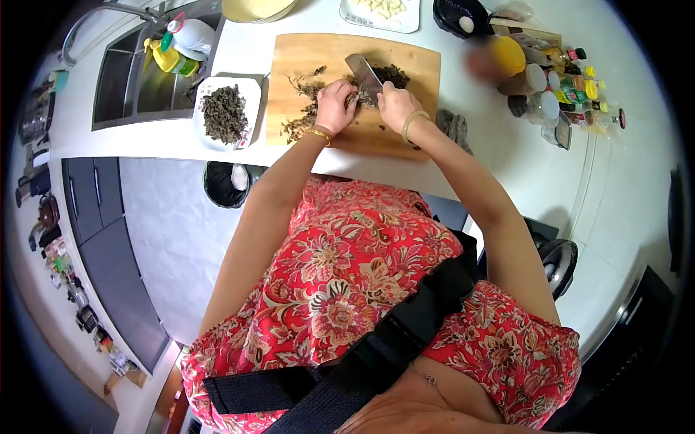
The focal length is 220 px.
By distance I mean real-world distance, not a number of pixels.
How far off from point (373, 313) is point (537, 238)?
0.95m

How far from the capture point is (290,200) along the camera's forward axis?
1.041ft

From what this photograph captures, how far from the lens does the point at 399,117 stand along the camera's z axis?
0.33 meters

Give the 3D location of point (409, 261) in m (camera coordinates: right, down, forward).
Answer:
(0.053, 0.035, 0.178)

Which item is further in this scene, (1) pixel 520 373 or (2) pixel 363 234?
(2) pixel 363 234

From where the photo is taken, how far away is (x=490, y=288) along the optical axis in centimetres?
17.1

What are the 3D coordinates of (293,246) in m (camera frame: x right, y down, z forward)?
(-0.046, 0.024, 0.191)

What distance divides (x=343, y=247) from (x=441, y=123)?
45.5 cm

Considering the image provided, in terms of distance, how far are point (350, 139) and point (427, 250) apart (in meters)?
0.38

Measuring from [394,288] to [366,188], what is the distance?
0.910 ft

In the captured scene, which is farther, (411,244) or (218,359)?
(411,244)

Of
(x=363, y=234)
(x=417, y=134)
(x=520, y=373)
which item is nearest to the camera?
(x=520, y=373)

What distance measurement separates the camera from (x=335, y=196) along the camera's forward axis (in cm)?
41.7

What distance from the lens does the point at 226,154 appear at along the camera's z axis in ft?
1.60

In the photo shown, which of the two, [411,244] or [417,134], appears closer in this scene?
[411,244]

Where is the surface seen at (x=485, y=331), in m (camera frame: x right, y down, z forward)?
(0.106, 0.085, 0.129)

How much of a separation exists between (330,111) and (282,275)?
0.34m

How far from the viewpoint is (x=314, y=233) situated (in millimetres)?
200

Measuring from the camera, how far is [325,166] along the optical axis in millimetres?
525

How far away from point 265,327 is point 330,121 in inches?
15.18

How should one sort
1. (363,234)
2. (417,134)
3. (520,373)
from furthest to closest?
(417,134) → (363,234) → (520,373)

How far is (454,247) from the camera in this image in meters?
0.20

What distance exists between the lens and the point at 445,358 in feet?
0.39
